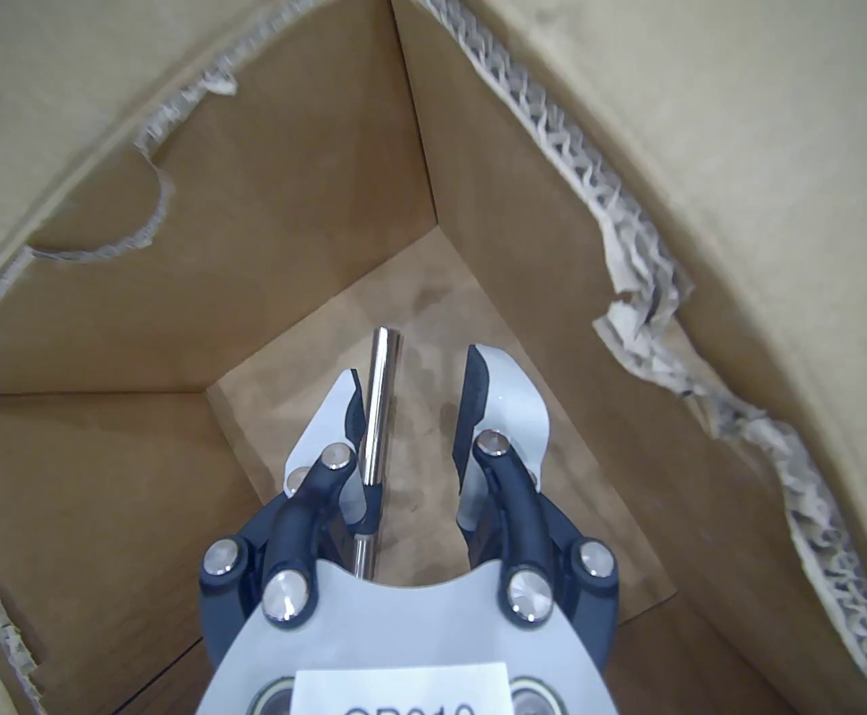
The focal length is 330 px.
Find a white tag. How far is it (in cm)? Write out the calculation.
Pixel: (403, 691)
Opposite edges: (294, 688), (510, 688)
Size in pixels = 510 − 294 = 216 px
Physical size ≈ 3.5 cm
Distance from the camera = focal length × physical size / size in pixels = 330 × 3.5 / 216 = 5.3 cm
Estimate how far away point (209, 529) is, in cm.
19.3
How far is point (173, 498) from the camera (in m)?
0.18
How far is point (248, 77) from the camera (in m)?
0.09
